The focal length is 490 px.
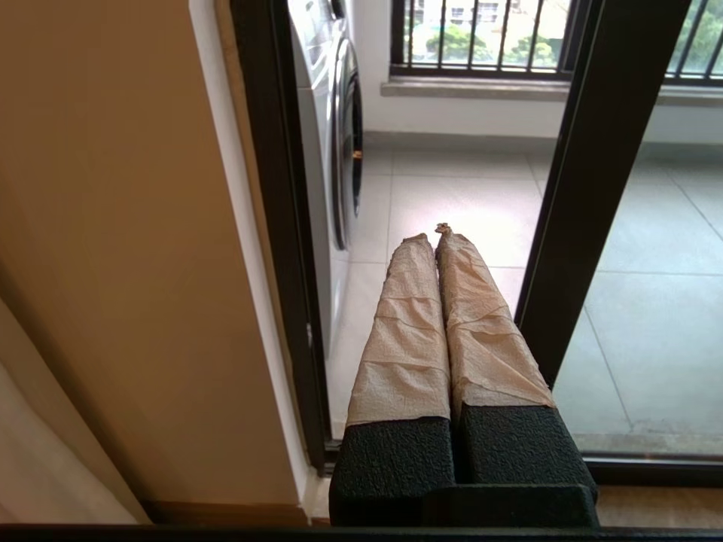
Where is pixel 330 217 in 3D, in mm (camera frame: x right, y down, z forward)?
(-65, -117, 1089)

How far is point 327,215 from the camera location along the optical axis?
3.422 ft

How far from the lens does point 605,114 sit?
1.633ft

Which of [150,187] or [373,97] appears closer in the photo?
[150,187]

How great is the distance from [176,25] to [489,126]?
201.6cm

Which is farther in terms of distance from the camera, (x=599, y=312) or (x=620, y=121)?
(x=599, y=312)

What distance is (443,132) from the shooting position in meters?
2.286

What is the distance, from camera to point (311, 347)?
2.694 ft

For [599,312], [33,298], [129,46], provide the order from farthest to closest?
[599,312], [33,298], [129,46]

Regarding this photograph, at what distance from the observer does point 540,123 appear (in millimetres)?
2191

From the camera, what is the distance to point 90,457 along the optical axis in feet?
2.808

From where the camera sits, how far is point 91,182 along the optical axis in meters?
0.545

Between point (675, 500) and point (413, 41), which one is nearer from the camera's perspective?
point (675, 500)

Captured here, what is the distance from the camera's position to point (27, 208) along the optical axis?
0.586 metres

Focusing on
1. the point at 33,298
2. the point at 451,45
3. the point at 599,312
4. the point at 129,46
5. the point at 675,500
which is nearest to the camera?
the point at 129,46

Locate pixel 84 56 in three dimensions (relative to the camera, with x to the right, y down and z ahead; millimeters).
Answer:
(-246, -192, 453)

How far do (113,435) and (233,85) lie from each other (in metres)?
0.699

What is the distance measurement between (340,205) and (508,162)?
1249mm

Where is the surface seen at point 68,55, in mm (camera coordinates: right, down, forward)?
(-262, -194, 455)

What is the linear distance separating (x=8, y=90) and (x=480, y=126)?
2029 mm

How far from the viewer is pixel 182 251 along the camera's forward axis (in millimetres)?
589

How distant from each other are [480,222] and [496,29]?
0.934 m

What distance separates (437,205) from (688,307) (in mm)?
943
